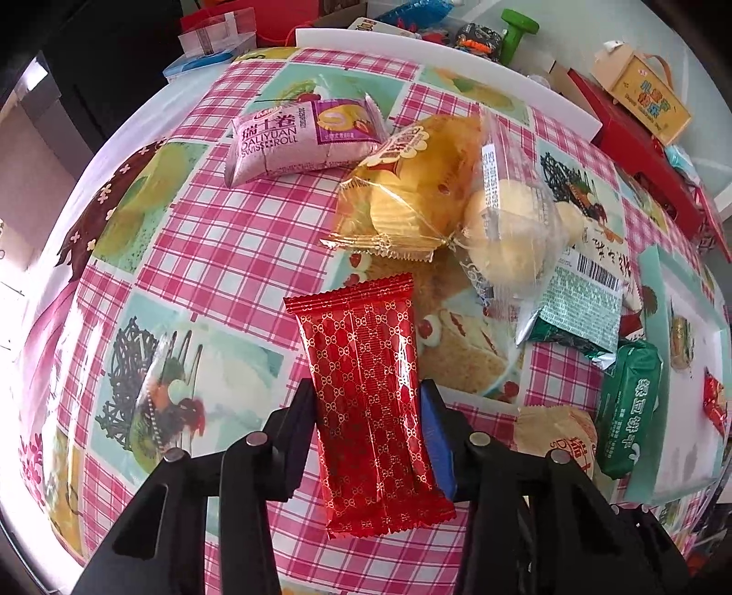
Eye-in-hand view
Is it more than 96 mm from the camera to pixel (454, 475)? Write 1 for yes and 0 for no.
0
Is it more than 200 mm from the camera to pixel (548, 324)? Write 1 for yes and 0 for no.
0
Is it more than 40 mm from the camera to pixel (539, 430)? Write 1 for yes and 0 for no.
1
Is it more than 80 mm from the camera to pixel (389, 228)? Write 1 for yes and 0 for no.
1
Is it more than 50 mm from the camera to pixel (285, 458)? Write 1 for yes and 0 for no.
1
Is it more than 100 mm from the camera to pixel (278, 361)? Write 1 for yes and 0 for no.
1
